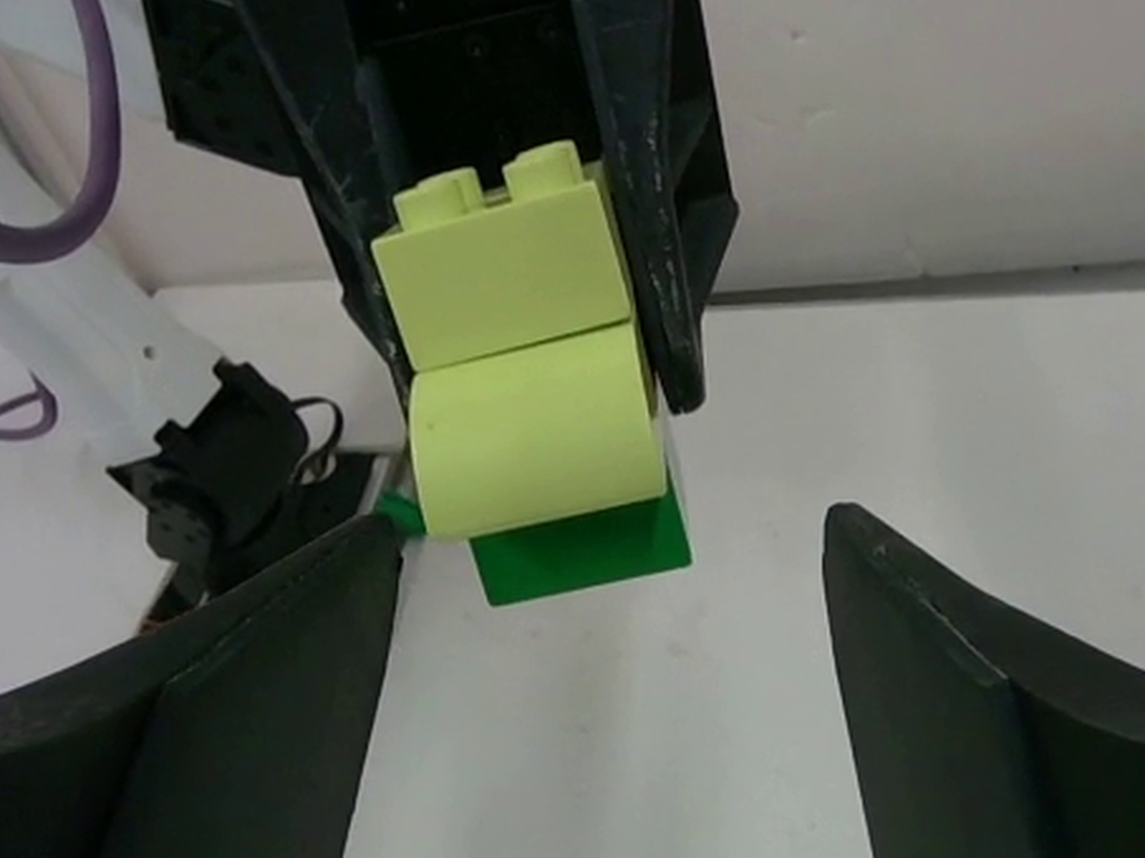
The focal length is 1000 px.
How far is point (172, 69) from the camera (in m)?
0.296
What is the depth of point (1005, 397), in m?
0.623
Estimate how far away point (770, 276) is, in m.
0.801
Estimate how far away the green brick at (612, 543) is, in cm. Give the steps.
True span ~ 3.0 cm
Edge pixels: (483, 580), (684, 523)
Apparent span = sqrt((684 - 483)**2 + (580 - 523)**2) = 209 px
Depth = focal length * true span / apparent span = 1000 * 3.0 / 209 = 14.4 cm
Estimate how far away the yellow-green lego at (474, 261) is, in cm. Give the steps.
True span ~ 3.2 cm
Edge pixels: (383, 285), (611, 227)
Apparent span = sqrt((611 - 383)**2 + (285 - 227)**2) = 235 px
Depth = focal length * true span / apparent span = 1000 * 3.2 / 235 = 13.6 cm
